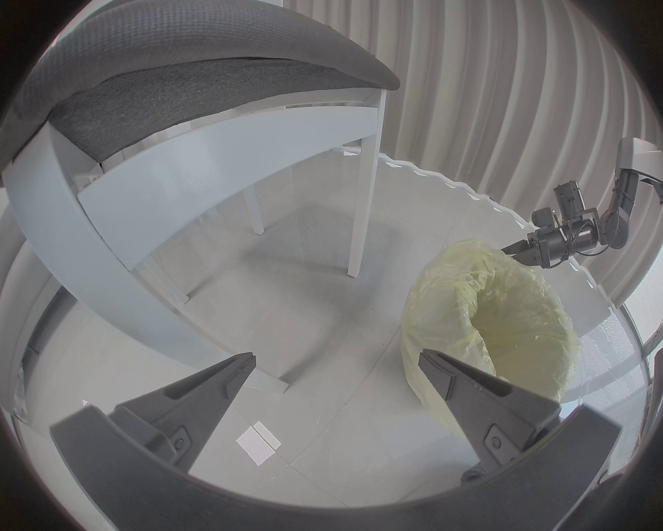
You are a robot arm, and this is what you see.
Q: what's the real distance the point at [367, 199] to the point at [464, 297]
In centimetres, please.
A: 23
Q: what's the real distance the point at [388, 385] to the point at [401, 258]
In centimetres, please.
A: 37
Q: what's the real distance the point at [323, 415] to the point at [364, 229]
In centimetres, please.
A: 38
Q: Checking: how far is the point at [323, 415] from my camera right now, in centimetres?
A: 27
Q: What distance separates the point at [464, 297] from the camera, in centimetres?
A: 17
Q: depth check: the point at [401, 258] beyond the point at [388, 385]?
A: yes
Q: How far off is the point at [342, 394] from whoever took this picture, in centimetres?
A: 30
